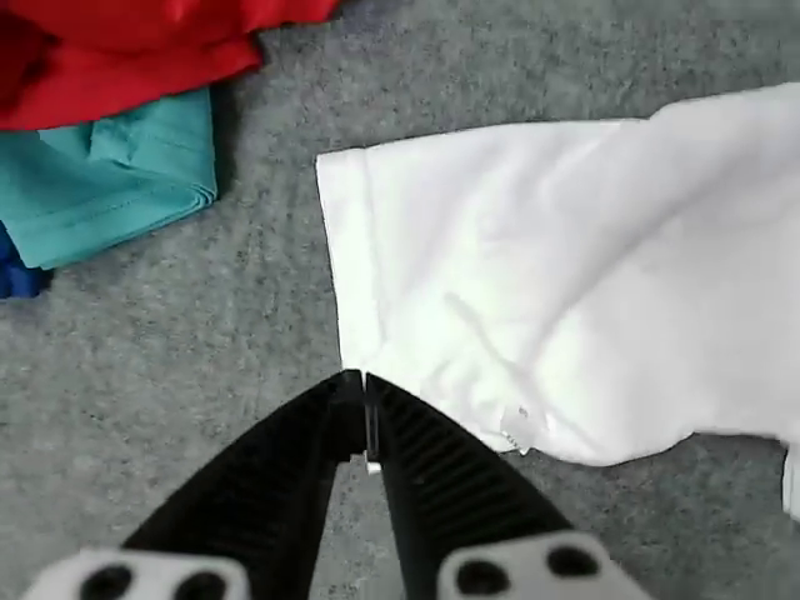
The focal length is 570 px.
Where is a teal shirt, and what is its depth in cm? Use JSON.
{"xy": [90, 186], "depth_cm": 22.4}
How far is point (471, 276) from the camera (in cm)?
24.5
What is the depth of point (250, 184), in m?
0.245
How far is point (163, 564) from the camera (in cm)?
7.2
